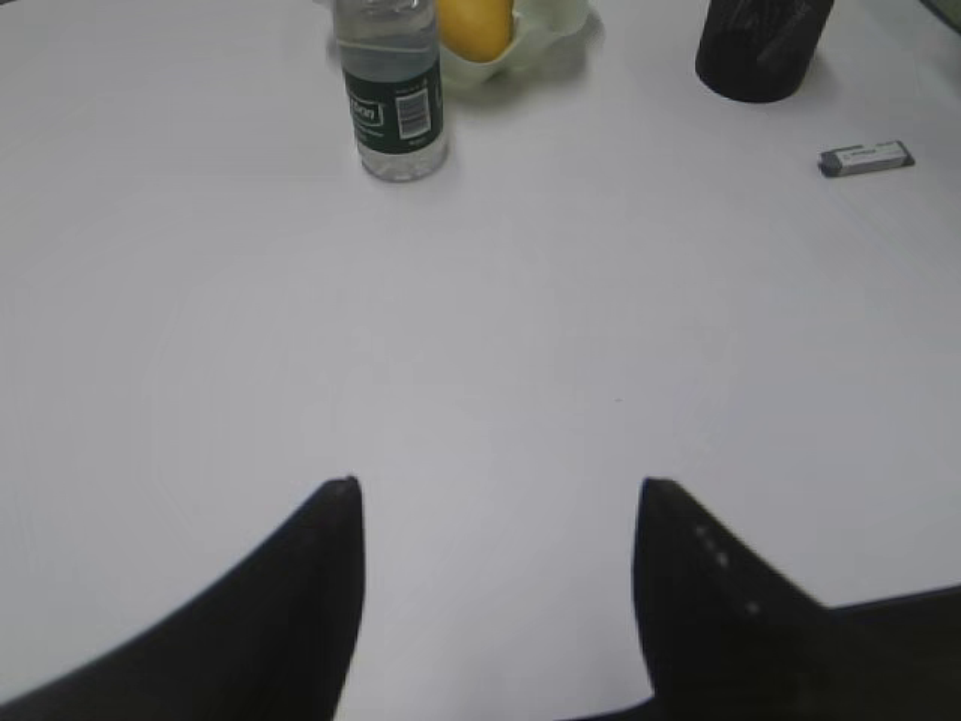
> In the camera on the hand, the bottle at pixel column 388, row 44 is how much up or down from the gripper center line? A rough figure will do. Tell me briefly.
You need 80 mm up.
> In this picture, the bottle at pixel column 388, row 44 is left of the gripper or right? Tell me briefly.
Easy: left.
